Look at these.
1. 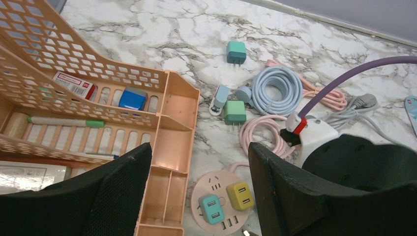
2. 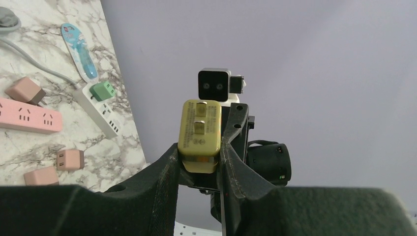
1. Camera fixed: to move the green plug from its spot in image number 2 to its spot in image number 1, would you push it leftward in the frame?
no
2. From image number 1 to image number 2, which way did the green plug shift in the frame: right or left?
left
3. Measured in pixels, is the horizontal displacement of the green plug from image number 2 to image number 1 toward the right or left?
right
